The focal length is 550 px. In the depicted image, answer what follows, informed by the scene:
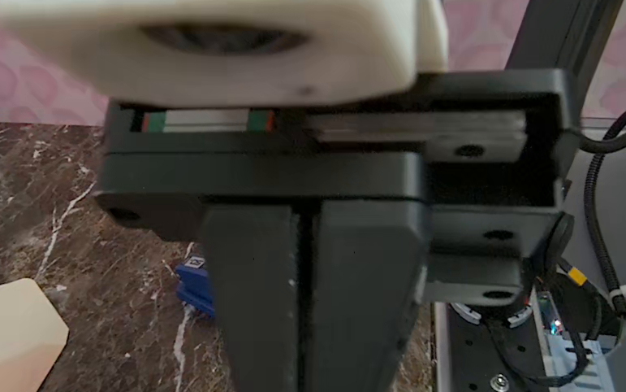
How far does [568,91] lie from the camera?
0.109m

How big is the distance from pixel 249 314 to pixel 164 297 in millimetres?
442

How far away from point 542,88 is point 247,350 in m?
0.073

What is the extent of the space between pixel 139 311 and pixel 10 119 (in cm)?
53.3

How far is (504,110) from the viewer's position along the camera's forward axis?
112 millimetres

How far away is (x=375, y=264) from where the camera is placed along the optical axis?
101 millimetres

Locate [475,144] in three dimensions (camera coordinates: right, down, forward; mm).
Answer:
(32, -10, 116)

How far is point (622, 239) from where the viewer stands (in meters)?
0.561

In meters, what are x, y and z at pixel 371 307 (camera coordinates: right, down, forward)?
(0.010, 0.019, 0.101)

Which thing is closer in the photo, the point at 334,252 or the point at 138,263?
the point at 334,252

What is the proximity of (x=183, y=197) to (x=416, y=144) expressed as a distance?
4.9 cm

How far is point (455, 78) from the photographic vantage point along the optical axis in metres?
0.111

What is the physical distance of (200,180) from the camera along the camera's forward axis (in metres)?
0.109

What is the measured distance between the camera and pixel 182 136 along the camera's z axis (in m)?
0.112

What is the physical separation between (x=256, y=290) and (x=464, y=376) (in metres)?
0.379

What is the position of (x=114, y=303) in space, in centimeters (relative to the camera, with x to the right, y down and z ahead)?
(-19.6, 9.8, 51.5)

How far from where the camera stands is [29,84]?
0.818 m

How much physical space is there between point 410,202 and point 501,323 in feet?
1.356

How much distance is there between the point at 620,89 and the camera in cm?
70.7
